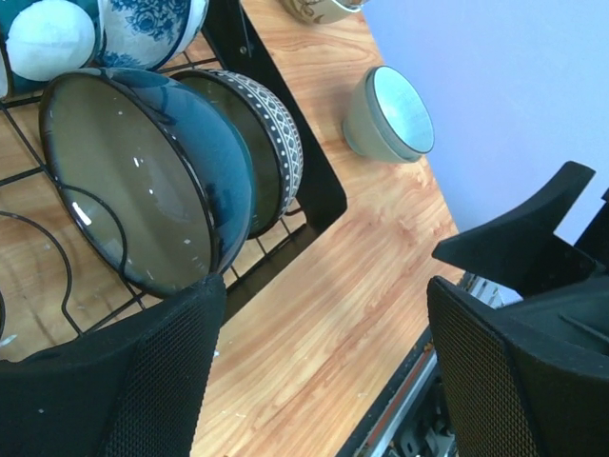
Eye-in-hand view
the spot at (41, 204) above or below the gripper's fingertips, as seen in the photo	above
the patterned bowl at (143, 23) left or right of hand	left
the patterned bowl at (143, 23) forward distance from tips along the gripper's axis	13.5 centimeters
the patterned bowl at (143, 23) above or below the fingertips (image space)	above
